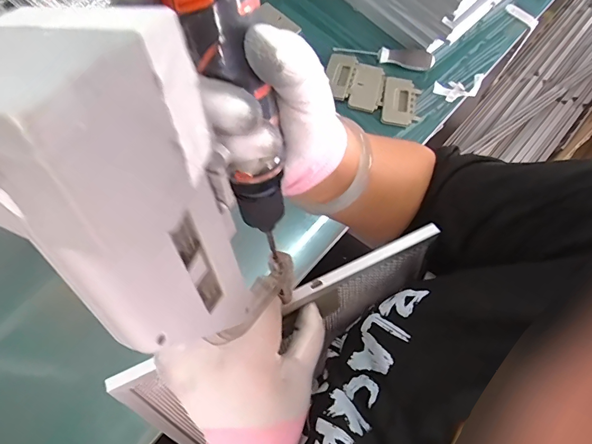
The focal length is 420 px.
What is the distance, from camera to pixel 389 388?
30.3cm

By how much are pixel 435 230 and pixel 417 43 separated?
17.34 inches

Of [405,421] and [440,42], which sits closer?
[405,421]

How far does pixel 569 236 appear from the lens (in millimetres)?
254

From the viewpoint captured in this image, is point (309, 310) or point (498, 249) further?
point (309, 310)

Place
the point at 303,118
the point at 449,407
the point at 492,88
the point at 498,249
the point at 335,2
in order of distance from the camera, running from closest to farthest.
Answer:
1. the point at 303,118
2. the point at 449,407
3. the point at 498,249
4. the point at 335,2
5. the point at 492,88

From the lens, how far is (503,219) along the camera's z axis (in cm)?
29.3

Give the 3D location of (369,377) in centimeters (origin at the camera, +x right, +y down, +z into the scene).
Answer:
(5.7, 12.1, 32.4)

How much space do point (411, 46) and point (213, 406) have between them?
623 millimetres

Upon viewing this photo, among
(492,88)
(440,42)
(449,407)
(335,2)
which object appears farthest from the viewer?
(492,88)

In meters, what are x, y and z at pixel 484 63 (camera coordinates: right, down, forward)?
(0.373, -0.315, 0.828)

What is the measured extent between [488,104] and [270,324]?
32.27 inches

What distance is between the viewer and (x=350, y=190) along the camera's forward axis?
30.9 cm

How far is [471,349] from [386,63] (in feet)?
1.724

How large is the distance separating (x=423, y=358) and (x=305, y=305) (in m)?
0.094

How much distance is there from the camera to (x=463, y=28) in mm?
716

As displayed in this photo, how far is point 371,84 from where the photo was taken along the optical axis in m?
0.648

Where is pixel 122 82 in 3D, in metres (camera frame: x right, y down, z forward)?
(-0.043, -0.034, 0.103)

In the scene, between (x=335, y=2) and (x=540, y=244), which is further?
(x=335, y=2)

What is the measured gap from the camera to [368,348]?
334 mm

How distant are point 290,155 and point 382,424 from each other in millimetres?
195

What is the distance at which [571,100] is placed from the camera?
0.843 m

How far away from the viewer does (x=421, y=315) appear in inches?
12.17
